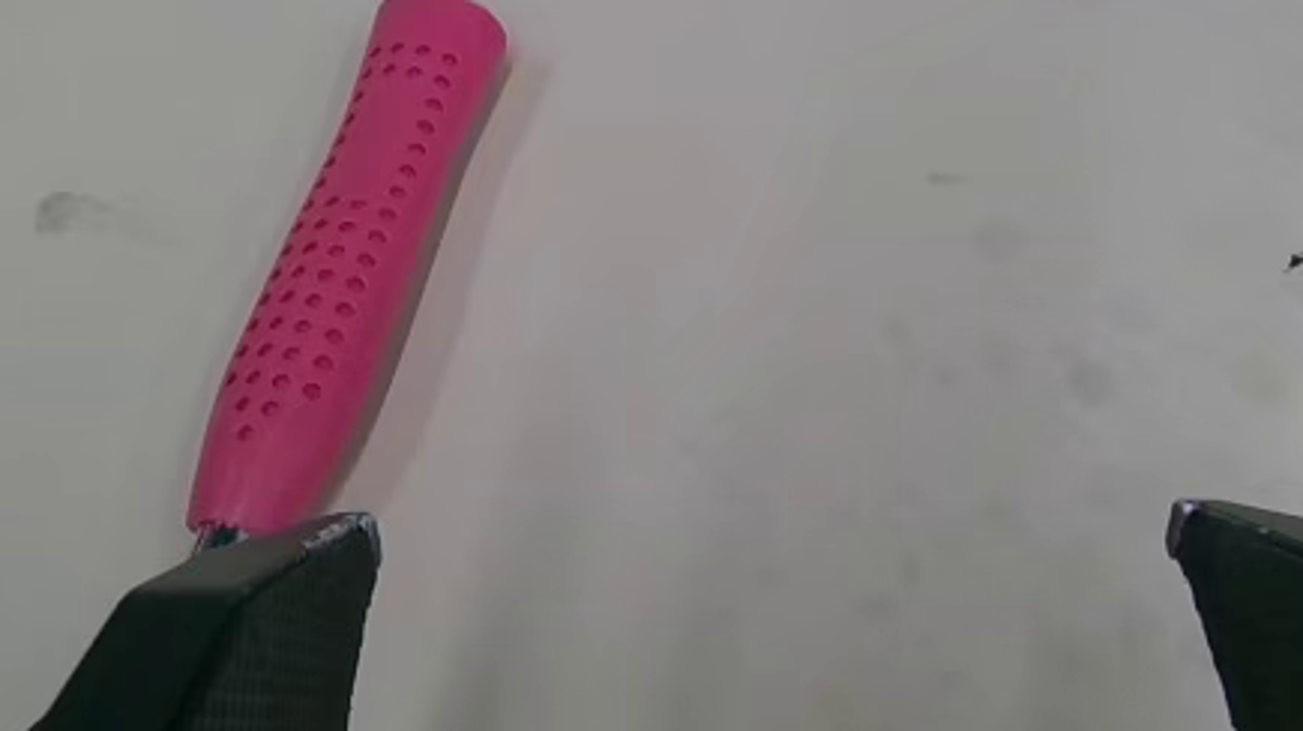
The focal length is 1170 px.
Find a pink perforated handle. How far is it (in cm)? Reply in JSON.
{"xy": [307, 372], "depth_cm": 16.9}
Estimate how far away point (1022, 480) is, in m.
0.17
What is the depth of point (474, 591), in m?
0.17
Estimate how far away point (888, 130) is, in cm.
20.1
